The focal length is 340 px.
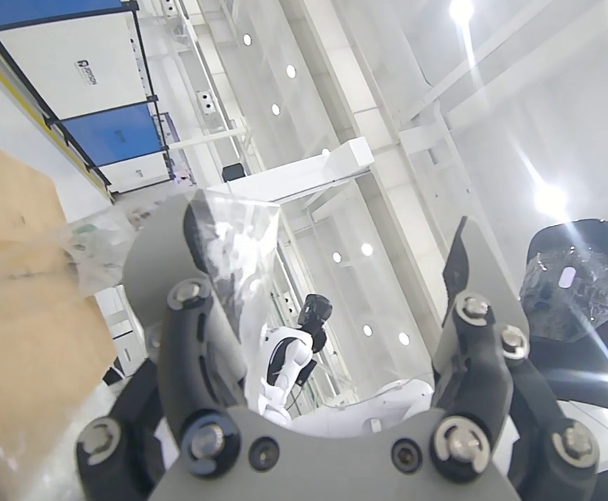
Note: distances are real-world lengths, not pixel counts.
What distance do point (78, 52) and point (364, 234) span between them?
5.498 metres

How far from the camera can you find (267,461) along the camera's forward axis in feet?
0.213

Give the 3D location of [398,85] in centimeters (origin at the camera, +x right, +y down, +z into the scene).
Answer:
(169.6, -296.1, 571.6)

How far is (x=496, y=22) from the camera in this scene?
4.166 metres

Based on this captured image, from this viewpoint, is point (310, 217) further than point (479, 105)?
Yes

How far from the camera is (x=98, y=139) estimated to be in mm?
4135

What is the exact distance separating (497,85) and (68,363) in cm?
576.9

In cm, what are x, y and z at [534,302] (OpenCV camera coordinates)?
(33.7, 7.8, 47.3)

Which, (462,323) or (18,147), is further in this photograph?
(18,147)

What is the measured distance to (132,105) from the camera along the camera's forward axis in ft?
12.166

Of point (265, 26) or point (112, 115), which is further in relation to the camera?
point (265, 26)

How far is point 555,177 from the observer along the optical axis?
14.520 feet

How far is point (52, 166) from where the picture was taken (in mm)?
3333

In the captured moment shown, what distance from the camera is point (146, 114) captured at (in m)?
3.959

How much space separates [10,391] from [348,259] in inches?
295.61

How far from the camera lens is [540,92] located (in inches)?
164.05

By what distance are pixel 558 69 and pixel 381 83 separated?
9.610ft
